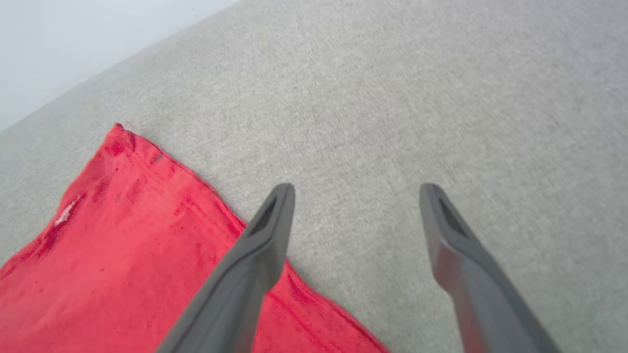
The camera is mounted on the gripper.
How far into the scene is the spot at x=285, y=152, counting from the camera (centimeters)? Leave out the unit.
21.4
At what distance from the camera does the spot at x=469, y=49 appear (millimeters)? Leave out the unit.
204
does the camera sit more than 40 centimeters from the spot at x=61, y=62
yes
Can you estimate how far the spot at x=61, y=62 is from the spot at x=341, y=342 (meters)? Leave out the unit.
0.710
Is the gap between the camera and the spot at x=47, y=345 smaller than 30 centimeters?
yes
